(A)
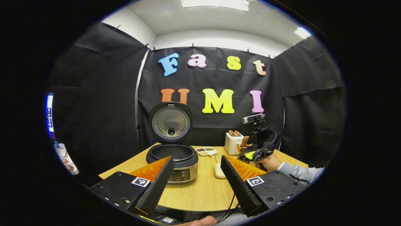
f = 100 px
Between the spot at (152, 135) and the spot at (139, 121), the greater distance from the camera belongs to the spot at (139, 121).
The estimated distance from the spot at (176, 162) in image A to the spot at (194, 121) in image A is twenty-seven inches.
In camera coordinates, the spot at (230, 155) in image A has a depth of twenty-six inches.
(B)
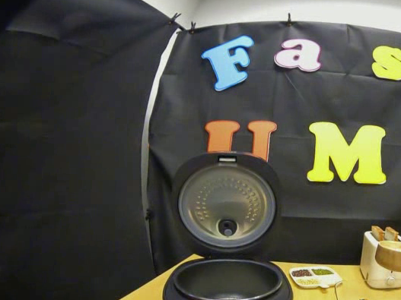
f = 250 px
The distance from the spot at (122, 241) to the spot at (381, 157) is forty-six inches.
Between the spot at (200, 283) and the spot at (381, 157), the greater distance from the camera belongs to the spot at (381, 157).
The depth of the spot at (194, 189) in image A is eleven inches.
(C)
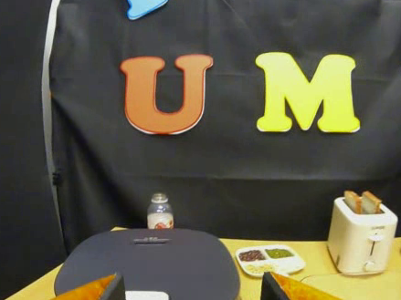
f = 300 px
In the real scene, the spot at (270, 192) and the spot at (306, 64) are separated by nineteen inches, point to point.
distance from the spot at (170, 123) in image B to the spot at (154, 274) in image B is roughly thirty-two inches
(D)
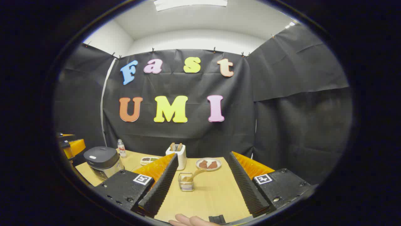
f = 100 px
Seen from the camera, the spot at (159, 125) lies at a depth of thirty-eight inches.
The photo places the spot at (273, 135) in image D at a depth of twenty-nine inches.
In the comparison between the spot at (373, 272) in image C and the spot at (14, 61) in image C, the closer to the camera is the spot at (373, 272) in image C.
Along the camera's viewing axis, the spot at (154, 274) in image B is forty-one inches out.
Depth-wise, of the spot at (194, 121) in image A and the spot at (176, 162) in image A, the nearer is the spot at (176, 162) in image A.
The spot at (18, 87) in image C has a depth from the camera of thirty-two inches.
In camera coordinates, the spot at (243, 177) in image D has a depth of three inches.
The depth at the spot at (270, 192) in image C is thirty-five inches.
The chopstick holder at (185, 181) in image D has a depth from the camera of fifteen inches.
